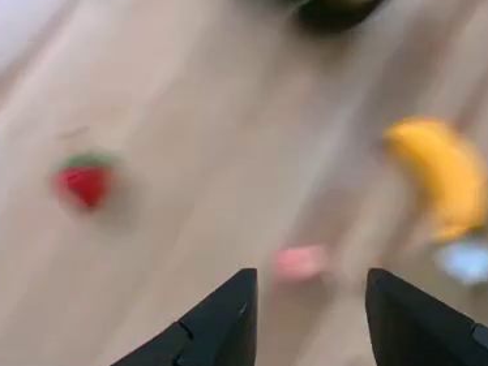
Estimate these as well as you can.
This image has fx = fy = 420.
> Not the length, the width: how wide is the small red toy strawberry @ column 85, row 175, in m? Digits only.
0.033
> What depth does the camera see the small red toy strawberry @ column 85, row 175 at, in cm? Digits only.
27.8
